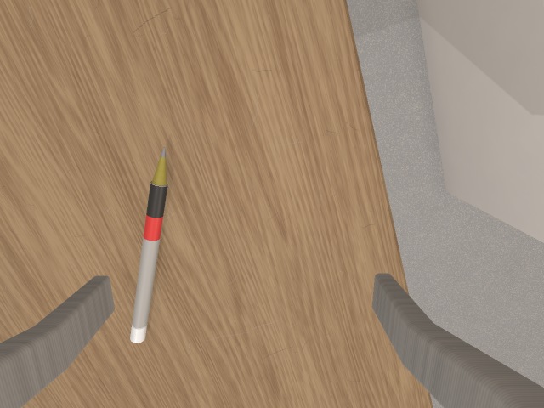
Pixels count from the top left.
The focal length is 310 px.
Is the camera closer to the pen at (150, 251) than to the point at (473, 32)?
yes

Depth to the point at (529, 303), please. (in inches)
41in

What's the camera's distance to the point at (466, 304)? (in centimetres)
106cm

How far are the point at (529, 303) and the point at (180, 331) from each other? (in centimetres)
126cm

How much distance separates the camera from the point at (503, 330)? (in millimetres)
1084mm

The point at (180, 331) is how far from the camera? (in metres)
0.23m

